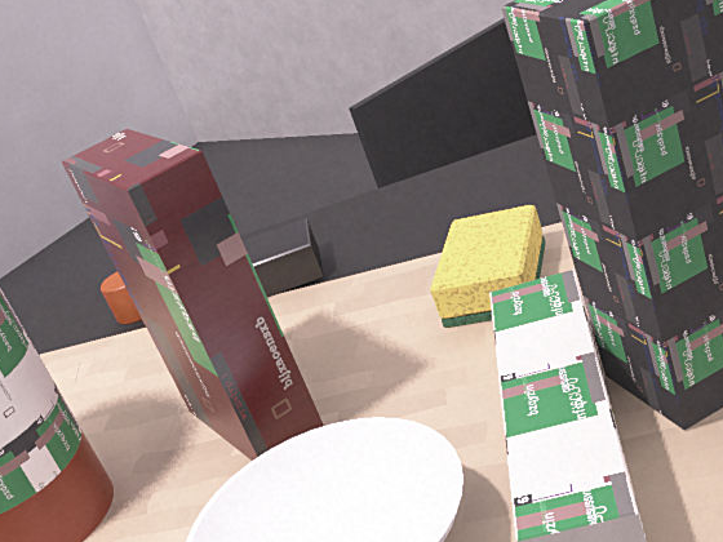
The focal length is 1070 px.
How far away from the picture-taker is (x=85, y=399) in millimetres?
704

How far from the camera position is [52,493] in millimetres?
549

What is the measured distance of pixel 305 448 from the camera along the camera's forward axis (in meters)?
0.52

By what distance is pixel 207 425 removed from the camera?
0.62 metres

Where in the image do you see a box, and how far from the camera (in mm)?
(661,178), 428 mm

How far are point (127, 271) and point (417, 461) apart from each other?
195mm

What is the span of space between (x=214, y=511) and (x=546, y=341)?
175 mm

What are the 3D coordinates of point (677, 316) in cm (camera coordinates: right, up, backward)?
(13.5, -2.0, -45.3)

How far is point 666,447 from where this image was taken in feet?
1.55

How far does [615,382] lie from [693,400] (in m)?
0.06

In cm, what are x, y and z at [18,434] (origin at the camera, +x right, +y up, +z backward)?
(-16.8, -8.0, -53.3)

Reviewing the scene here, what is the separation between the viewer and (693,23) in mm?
411

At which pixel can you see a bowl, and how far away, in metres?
(325, 521), 0.502 metres

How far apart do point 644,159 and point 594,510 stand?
139mm

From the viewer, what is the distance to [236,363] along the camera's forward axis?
0.54 meters

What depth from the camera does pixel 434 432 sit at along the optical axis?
0.49 metres
